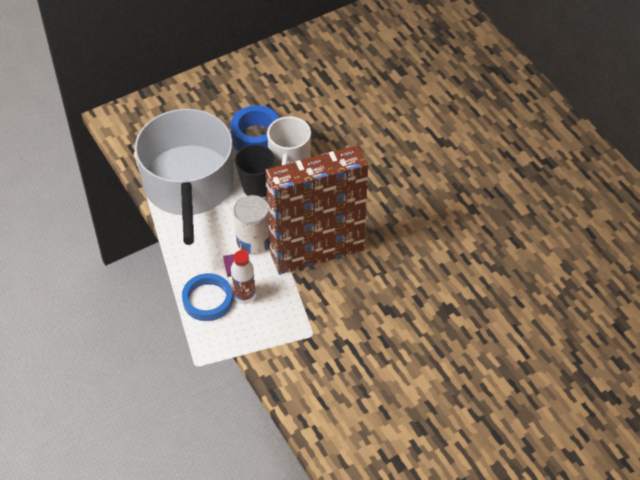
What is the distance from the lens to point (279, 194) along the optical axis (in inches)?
87.59

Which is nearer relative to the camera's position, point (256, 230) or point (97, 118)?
point (256, 230)

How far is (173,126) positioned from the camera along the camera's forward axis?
257.6 cm

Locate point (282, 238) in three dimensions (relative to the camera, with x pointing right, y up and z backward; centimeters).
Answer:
(-7.3, 0.3, -233.6)

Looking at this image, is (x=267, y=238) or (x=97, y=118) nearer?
(x=267, y=238)

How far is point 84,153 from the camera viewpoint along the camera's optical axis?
2.924m

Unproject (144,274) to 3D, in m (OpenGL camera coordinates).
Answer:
(-0.478, -0.094, -3.274)

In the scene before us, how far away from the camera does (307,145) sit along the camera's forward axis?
99.24 inches

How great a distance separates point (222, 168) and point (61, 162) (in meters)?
1.191

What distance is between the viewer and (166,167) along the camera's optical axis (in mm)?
2594

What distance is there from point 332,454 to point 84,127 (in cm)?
110.4

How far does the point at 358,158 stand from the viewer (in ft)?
7.400

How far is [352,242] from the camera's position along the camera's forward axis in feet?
7.968

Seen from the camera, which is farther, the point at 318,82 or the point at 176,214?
the point at 318,82

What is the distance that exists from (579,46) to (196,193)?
883mm

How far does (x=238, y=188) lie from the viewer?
2.565 m

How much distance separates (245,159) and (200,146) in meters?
0.149
